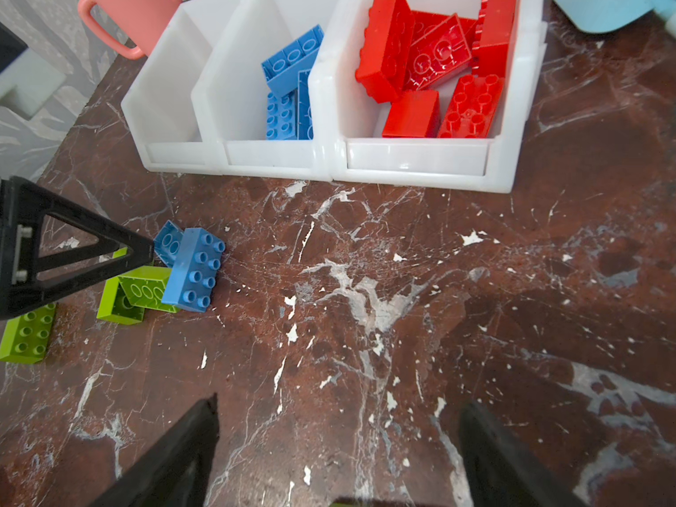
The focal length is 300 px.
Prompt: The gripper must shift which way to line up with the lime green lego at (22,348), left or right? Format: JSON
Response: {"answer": "left"}

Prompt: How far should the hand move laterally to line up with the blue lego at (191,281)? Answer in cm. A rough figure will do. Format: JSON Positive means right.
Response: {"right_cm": -12}

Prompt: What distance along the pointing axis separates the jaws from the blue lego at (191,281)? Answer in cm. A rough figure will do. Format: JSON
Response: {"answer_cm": 15}

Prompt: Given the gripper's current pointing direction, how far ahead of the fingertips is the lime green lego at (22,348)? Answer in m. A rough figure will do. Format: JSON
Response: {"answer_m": 0.18}

